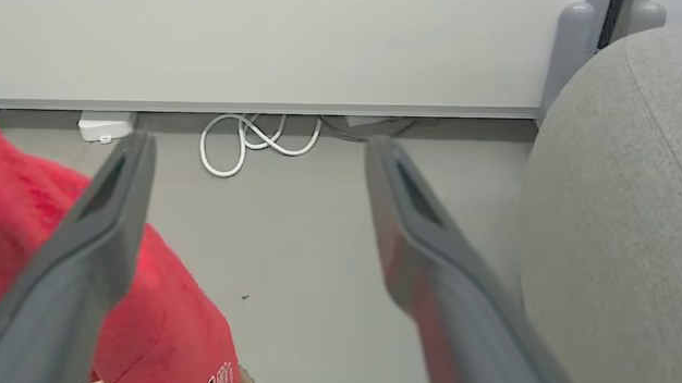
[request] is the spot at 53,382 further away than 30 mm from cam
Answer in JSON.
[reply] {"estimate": true}
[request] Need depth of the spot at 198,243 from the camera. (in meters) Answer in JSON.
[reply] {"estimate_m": 0.709}
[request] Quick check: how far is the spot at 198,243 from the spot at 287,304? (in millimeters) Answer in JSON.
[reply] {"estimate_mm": 154}
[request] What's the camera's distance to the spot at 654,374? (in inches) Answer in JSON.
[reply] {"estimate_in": 11.0}
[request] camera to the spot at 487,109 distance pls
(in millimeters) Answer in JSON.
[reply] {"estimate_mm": 791}
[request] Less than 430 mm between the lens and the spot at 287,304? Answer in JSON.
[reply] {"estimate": false}
